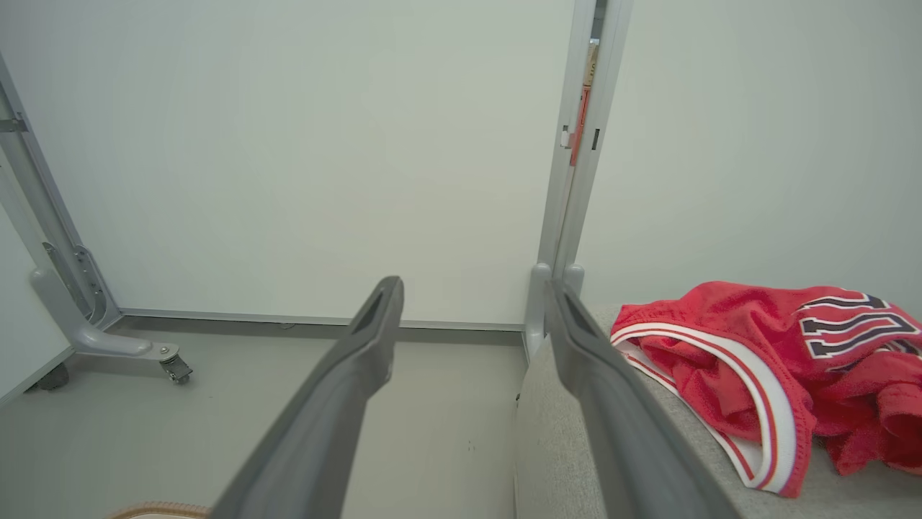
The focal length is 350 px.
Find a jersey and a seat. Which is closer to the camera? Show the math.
Jersey: pixel (755, 347), depth ≈ 23.5 cm
Seat: pixel (555, 447), depth ≈ 31.4 cm
Depths: 23.5 < 31.4
Closer to the camera: jersey
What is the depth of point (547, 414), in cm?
34.8
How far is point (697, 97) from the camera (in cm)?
56.6
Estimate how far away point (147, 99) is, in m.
0.58
